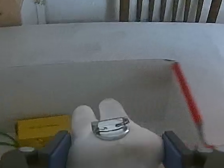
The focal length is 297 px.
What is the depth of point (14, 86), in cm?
32.4
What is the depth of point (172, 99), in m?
0.350
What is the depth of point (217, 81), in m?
0.476
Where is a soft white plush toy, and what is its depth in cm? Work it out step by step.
Pixel: (114, 146)
Opposite edges: (72, 142), (163, 154)
Span in the image = √((163 - 72)² + (154 - 142)²) = 92 px
True span ≈ 4.4 cm
Depth = focal length · true span / span in the image = 297 · 4.4 / 92 = 14.2 cm
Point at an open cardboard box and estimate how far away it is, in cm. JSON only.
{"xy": [60, 83], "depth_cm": 33.3}
